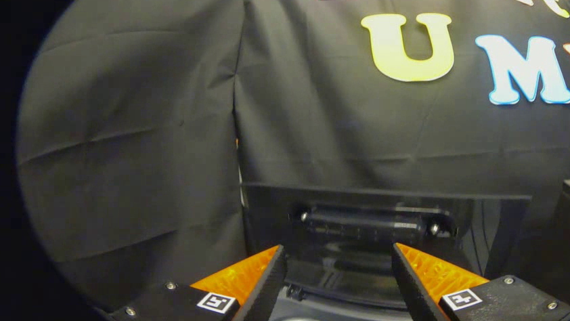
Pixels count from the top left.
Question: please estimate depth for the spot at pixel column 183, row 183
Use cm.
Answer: 63.4 cm

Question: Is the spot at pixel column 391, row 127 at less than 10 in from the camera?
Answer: no

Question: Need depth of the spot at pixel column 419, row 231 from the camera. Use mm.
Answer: 181 mm

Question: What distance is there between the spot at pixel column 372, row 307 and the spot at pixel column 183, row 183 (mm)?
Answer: 606 mm

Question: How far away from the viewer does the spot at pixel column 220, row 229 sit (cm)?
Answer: 69.6 cm

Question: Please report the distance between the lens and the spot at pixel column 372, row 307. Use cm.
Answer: 24.9 cm

